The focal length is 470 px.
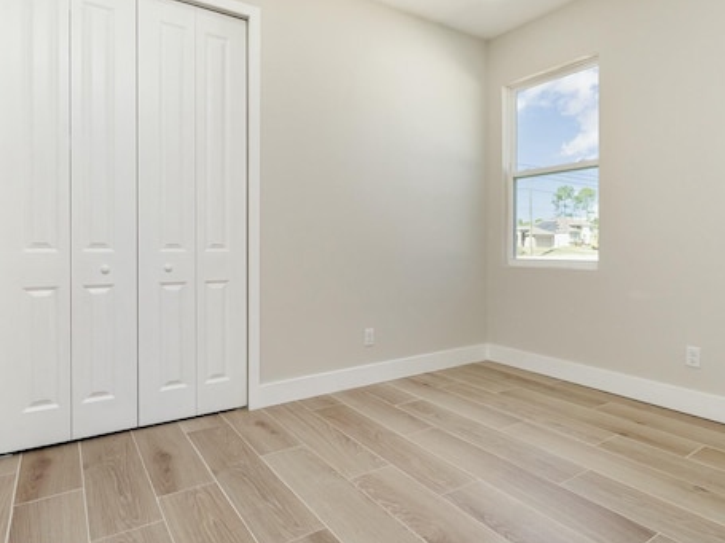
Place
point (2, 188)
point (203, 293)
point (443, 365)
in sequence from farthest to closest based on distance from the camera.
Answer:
point (443, 365), point (203, 293), point (2, 188)

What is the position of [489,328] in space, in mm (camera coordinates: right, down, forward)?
(1103, 486, 3997)

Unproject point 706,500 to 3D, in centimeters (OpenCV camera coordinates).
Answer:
(131, 87, 173)

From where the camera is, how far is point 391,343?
11.4ft

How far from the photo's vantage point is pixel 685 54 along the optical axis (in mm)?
2579

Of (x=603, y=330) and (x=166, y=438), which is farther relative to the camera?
(x=603, y=330)

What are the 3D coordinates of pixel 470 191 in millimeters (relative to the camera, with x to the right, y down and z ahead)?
(914, -668, 3862)

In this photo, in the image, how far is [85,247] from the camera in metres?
2.45

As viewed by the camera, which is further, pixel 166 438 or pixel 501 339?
pixel 501 339

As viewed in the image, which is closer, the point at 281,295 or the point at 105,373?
the point at 105,373

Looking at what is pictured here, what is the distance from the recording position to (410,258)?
355 centimetres

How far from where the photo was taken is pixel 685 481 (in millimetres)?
1877

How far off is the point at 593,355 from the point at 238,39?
120 inches

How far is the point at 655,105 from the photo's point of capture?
2.74 m

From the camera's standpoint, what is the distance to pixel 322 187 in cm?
310

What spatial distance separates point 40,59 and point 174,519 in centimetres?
214

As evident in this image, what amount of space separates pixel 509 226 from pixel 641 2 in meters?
1.76

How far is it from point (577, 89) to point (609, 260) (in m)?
1.28

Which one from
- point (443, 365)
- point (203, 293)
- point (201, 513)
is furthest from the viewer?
point (443, 365)

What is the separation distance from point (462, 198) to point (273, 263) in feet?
5.62

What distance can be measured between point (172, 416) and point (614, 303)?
9.11 ft

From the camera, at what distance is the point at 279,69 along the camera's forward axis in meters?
2.91

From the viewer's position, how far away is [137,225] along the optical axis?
257 centimetres
